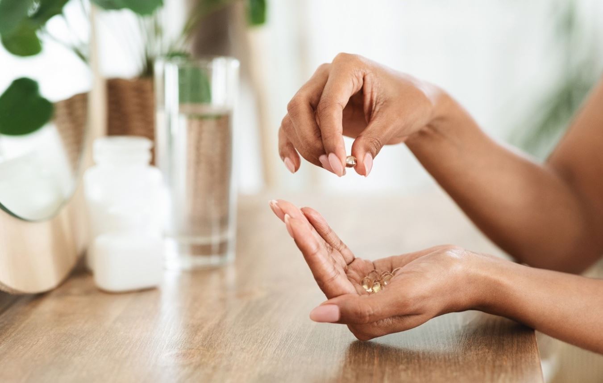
Input: How wide is the white plastic bottle at column 125, row 214, so I know how far to open the claw?
Output: 5.0 cm
Input: The clear drinking glass at column 197, row 156, length end to end?
Output: 15.1 cm
Input: Whats the length of the white plastic bottle at column 125, row 214
Output: 10.4 cm
Input: Is the clear drinking glass at column 197, row 156's width under 3.3 cm? Yes or no?
Output: No
